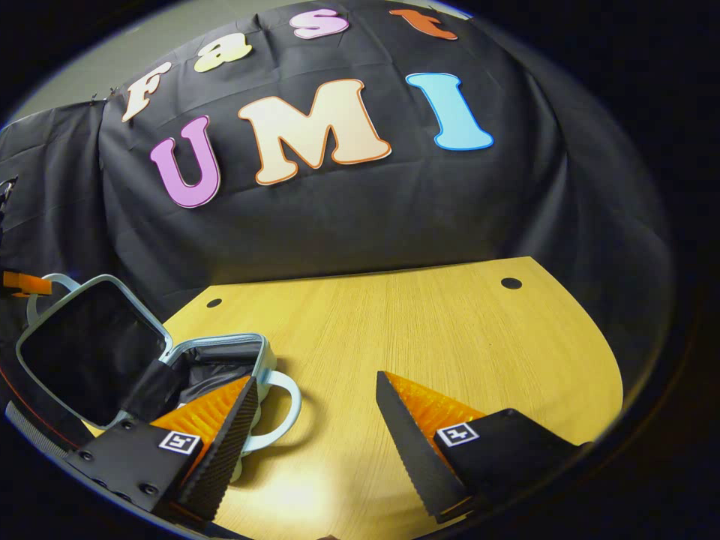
Q1. Say which is more distant from the camera: pixel column 453, row 251 or pixel column 325, row 139.
A1. pixel column 453, row 251

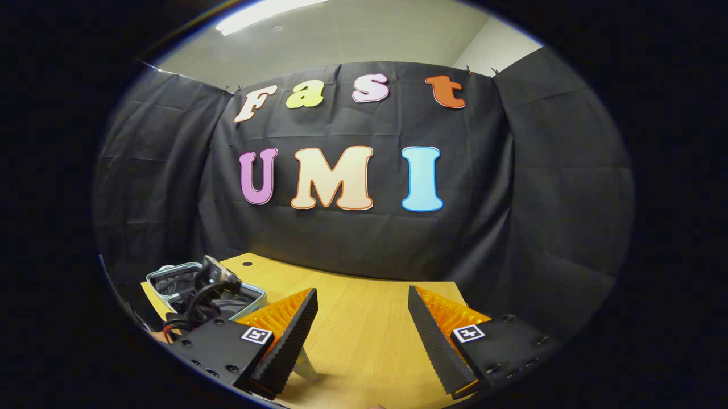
Q2. Say which is more distant from the camera: pixel column 505, row 145 or pixel column 280, row 330.
A2. pixel column 505, row 145

